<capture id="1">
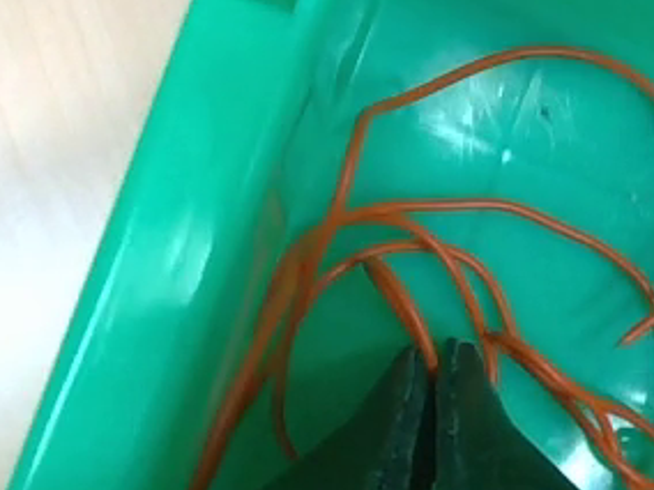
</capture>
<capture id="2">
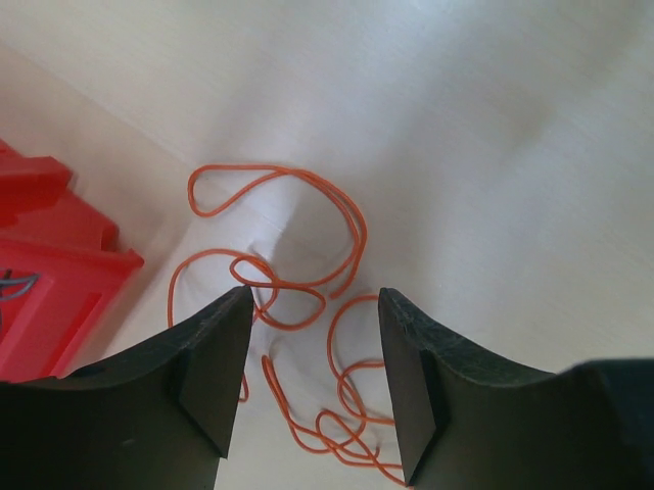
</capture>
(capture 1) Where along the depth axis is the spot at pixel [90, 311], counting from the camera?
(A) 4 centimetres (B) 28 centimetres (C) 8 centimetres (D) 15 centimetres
C
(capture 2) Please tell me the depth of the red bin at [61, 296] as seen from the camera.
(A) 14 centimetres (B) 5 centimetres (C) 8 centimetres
A
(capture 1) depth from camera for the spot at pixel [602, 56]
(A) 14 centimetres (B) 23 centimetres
A
